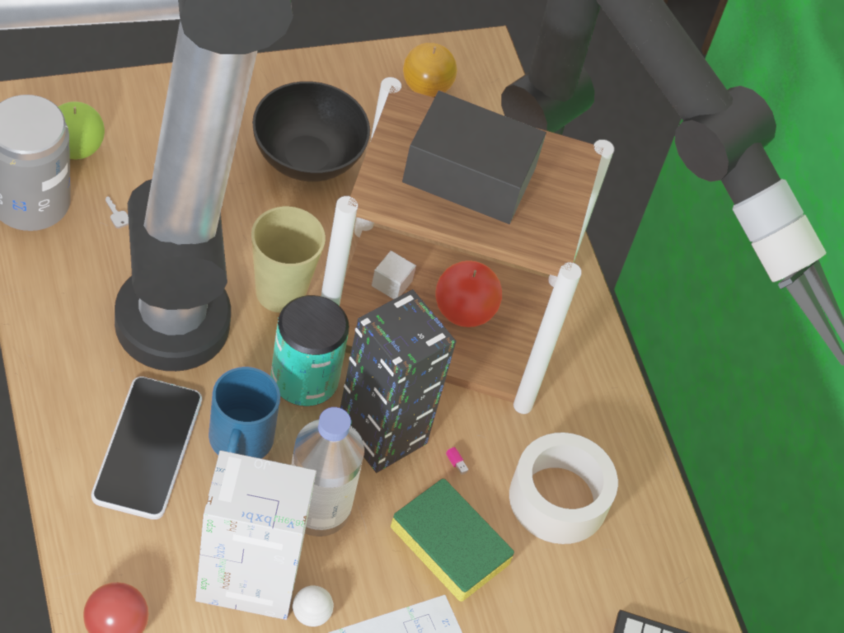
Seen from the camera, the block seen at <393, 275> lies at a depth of 205cm.
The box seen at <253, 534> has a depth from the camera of 172cm.
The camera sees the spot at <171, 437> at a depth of 194cm.
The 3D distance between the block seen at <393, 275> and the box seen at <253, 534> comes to 43cm.
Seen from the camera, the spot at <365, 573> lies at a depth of 189cm.
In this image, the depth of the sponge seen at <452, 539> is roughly 190cm.
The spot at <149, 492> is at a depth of 190cm.
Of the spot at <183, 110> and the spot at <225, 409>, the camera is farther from the spot at <225, 409>.
